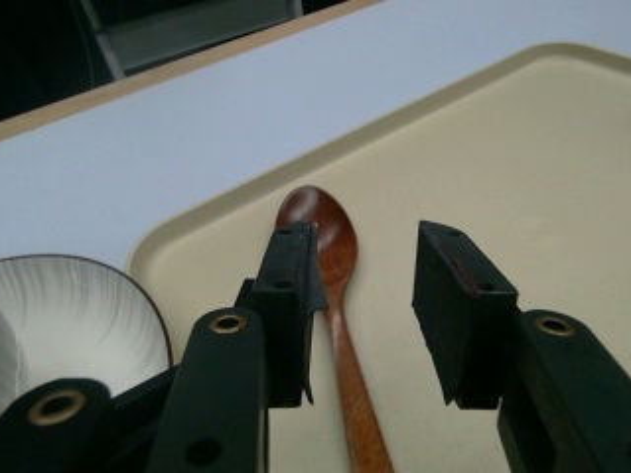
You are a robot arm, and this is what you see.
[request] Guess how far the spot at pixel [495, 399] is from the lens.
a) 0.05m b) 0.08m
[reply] b)
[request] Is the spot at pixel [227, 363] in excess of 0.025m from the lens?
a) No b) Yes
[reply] b)
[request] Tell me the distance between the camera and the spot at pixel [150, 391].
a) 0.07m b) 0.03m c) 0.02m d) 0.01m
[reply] a)
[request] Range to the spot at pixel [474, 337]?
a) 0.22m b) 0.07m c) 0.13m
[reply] b)
